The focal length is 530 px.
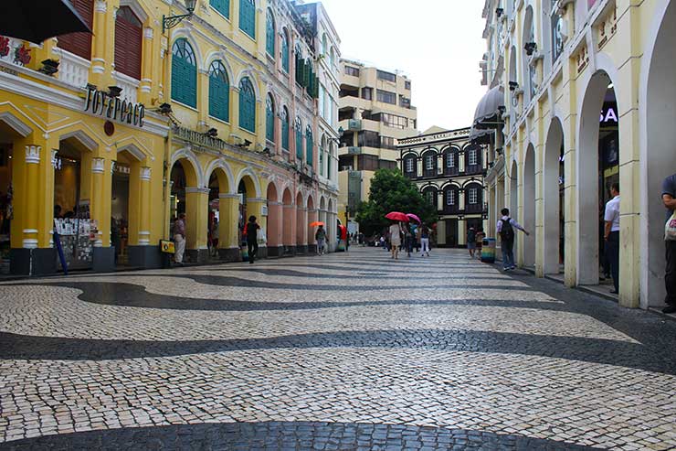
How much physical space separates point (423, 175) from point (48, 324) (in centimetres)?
5670

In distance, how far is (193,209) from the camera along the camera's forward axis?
18.5m

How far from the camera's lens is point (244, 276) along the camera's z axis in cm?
1203

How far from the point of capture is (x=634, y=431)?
264 centimetres

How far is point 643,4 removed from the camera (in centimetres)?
692

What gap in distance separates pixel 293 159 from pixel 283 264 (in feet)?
38.7

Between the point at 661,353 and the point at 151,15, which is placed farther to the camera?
the point at 151,15

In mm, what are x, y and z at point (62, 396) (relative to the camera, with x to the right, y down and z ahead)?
(-1622, 1006, 3104)

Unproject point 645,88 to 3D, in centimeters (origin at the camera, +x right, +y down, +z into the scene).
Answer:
(394, -176, 676)

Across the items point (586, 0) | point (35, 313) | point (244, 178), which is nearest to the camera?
point (35, 313)

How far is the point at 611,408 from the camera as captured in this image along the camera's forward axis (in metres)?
2.96

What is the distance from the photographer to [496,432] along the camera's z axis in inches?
103

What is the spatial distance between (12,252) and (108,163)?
3354mm

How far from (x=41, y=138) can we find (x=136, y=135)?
3.29 metres

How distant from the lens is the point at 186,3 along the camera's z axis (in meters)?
15.5

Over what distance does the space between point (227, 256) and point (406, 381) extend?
58.3 feet

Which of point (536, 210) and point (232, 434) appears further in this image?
point (536, 210)

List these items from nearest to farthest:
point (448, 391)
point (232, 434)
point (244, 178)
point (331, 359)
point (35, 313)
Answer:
1. point (232, 434)
2. point (448, 391)
3. point (331, 359)
4. point (35, 313)
5. point (244, 178)

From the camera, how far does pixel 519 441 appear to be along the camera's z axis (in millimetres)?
2510

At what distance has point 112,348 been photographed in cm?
438

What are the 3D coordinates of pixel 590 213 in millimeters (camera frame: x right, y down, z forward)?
(4592, -216, 9578)

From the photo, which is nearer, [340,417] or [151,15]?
[340,417]

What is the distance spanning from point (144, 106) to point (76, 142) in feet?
8.82
